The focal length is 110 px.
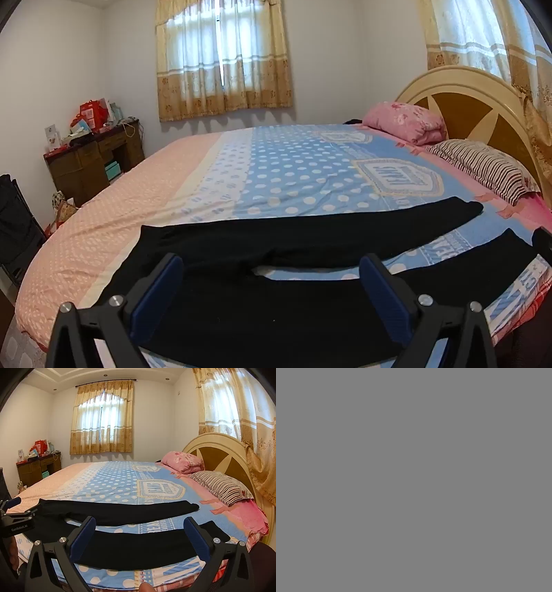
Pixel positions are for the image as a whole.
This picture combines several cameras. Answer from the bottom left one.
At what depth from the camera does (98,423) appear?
1.973 meters

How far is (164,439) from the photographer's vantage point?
228.4 centimetres

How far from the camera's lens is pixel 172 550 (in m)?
0.251

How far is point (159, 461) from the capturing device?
2022 millimetres

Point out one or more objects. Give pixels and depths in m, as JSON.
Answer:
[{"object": "striped pillow", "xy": [222, 486], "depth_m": 0.567}]

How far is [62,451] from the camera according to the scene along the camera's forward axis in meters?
2.103

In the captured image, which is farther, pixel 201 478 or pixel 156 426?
pixel 156 426

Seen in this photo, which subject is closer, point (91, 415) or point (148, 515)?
point (148, 515)

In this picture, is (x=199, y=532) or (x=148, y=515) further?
(x=148, y=515)

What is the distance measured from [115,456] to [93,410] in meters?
1.294

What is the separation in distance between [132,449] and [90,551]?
233.6 cm

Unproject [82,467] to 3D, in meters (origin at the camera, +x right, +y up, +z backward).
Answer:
(-0.718, 0.243, -1.207)

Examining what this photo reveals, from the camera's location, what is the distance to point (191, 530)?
0.088 m

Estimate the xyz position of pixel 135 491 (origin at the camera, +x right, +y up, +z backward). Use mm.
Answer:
(-20, -31, -638)

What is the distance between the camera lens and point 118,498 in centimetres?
55.2

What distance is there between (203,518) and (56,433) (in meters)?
3.246

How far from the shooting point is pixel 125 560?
232 mm

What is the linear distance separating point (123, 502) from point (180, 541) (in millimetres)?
335
